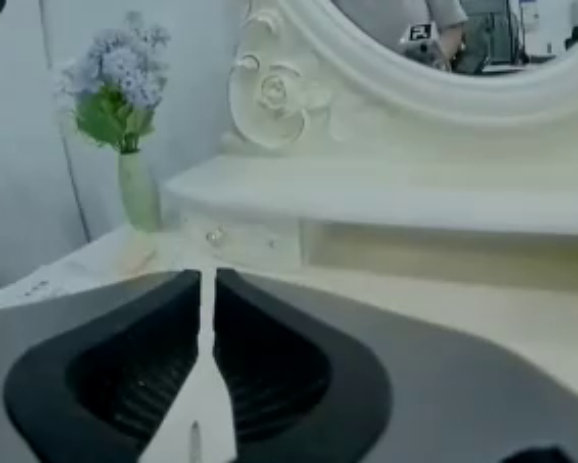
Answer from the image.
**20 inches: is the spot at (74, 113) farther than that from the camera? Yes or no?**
No.

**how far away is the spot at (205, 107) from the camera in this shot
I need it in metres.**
0.458 metres or so.

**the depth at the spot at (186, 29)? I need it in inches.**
Depth: 15.7 inches.

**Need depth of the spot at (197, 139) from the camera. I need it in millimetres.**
499 millimetres from the camera.

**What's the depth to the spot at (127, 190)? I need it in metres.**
0.400 metres, roughly.

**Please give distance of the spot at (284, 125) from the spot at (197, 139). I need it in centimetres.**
~18.7 centimetres

